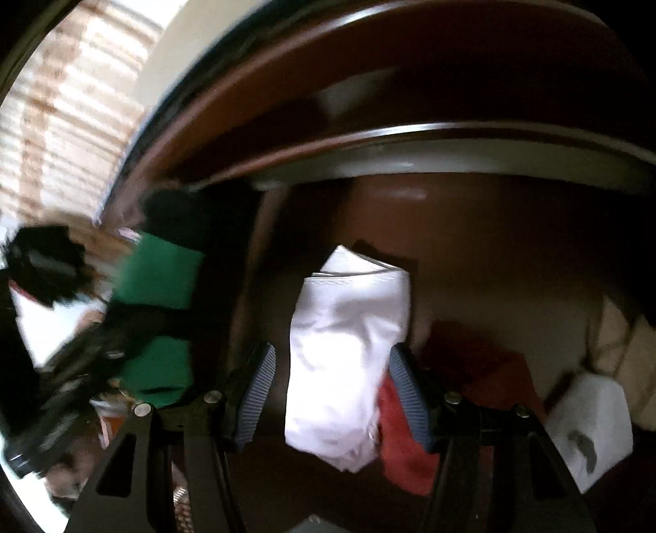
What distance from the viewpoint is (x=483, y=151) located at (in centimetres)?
13.5

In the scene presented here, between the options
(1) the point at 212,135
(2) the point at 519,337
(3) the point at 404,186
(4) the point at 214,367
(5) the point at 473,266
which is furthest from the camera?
(4) the point at 214,367

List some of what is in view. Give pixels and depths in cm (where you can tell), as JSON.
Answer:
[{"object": "red cloth", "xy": [404, 443]}, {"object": "dark brown wooden drawer", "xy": [471, 246], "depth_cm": 14.5}]

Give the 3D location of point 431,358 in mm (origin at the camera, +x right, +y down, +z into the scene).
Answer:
(63, 47, 144)

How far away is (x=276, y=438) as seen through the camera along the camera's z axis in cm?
19.4

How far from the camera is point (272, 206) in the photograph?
0.25 meters

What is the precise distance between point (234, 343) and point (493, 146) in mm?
280

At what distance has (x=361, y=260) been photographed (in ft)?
0.55

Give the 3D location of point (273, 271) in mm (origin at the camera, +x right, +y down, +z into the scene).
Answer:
(-53, -11, 226)

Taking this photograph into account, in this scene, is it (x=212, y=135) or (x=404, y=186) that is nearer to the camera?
(x=212, y=135)

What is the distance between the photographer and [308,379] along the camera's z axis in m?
0.15

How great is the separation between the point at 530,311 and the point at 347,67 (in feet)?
0.51

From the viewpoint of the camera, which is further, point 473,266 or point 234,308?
point 234,308

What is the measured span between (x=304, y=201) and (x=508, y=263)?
17.8cm

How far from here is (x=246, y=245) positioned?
25.5 cm

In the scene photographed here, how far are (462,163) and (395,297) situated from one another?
0.369 feet

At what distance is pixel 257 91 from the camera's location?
0.06 m

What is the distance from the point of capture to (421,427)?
0.07m
